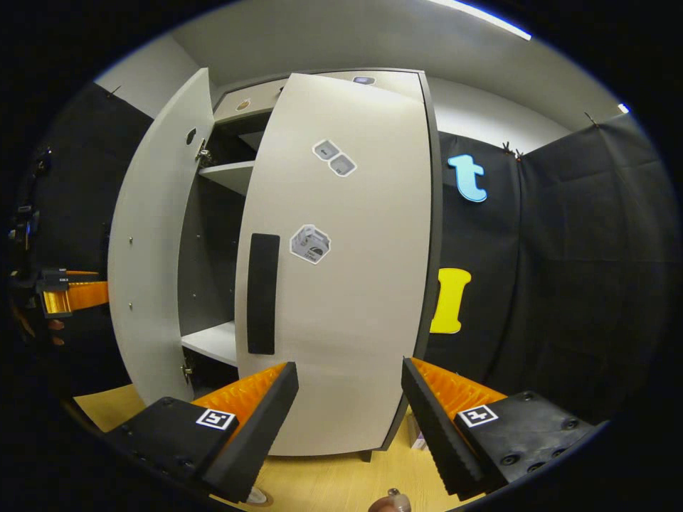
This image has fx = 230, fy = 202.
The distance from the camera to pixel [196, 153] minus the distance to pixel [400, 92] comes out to 5.4 cm.
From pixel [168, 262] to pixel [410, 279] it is 44.5 cm.
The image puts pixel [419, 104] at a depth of 32.0 cm.
